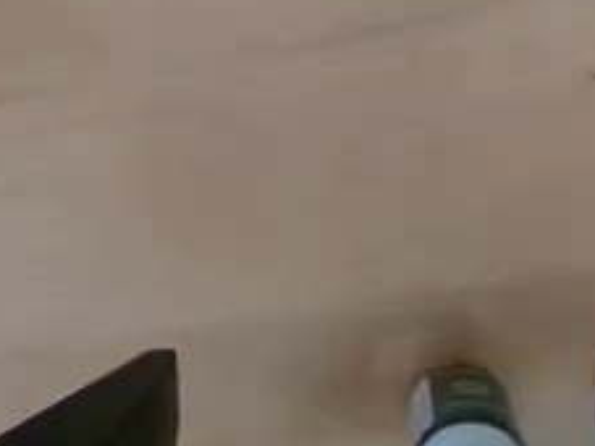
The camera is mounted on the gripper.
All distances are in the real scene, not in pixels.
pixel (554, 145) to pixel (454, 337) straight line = 38 millimeters
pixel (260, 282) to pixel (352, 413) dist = 31 millimeters
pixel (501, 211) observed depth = 149 millimeters
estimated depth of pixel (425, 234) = 151 millimeters
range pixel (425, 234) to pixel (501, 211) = 14 millimeters
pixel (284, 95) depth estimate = 148 millimeters
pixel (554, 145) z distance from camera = 146 millimeters
